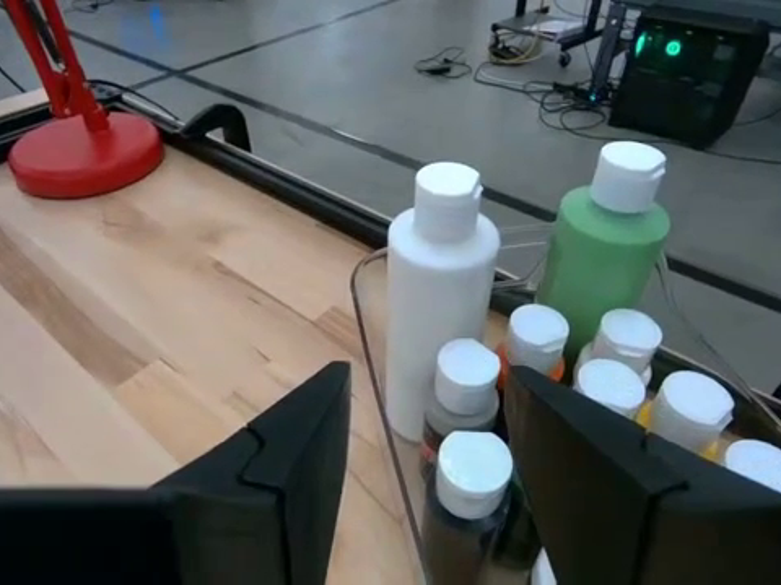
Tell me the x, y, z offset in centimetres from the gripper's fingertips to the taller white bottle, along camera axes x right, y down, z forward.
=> 1.5, -4.3, 11.1
